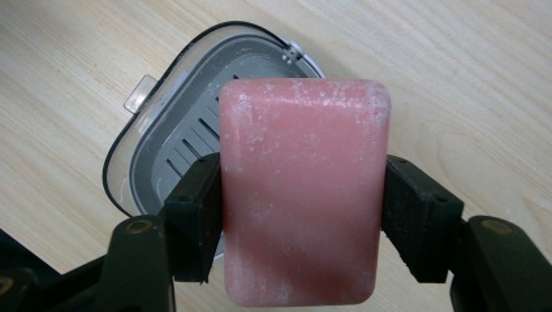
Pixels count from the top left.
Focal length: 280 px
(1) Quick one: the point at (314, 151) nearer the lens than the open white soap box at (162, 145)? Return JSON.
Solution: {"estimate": true}
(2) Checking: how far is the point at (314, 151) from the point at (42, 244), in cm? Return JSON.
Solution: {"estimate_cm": 24.9}
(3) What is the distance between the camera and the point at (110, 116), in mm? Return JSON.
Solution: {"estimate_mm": 201}
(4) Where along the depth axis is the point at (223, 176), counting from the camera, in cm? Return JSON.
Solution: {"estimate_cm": 8.5}
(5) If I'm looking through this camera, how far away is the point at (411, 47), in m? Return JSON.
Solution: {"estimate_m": 0.178}
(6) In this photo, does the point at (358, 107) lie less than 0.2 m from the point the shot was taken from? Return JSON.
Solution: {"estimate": true}
